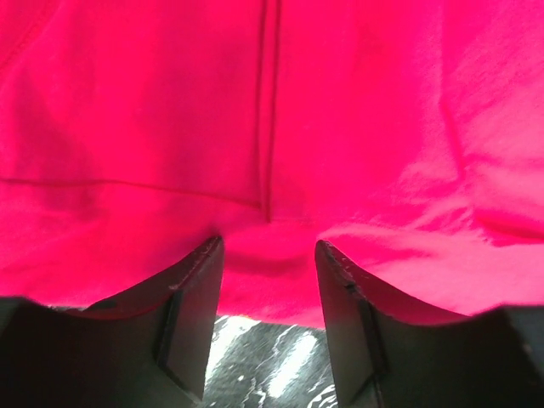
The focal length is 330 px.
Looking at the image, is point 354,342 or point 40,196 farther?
point 40,196

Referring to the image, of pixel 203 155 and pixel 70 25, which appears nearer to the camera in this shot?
pixel 70 25

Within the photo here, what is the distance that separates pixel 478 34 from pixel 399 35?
1.53 inches

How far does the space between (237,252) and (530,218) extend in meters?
0.164

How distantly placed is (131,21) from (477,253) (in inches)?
7.86

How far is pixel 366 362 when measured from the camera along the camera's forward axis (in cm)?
7.4

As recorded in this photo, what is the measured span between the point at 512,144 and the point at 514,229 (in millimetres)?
52

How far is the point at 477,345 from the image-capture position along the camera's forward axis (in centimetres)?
4.1

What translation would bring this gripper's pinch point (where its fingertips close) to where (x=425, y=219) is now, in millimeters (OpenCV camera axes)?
(75, -13, 10)

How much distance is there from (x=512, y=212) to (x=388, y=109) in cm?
10.2

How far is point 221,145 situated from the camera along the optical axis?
132 millimetres

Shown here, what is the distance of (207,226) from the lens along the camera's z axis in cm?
14.3

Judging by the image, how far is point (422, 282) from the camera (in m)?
0.192

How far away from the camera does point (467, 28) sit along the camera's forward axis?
0.432 ft

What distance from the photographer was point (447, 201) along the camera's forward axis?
0.159m

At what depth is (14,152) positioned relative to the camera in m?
0.115

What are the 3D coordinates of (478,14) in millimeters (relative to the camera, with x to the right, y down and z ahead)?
(82, -77, 131)

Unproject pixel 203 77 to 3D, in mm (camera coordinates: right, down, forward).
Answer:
(-25, -47, 120)

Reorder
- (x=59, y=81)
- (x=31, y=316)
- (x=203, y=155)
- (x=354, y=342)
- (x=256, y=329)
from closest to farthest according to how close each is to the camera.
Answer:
(x=31, y=316) < (x=354, y=342) < (x=59, y=81) < (x=203, y=155) < (x=256, y=329)

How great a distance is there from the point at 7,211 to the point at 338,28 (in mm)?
140

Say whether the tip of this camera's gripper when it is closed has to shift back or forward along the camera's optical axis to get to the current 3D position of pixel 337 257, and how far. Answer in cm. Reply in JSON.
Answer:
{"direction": "back", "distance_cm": 2.8}

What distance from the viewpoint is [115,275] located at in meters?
0.141

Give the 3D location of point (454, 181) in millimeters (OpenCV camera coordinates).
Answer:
(85, -12, 155)

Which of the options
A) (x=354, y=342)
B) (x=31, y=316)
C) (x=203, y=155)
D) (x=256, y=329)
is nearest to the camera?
(x=31, y=316)

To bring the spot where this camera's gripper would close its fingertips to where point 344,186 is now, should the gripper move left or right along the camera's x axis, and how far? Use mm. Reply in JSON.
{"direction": "right", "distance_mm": 33}

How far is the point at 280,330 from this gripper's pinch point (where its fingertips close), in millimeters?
79
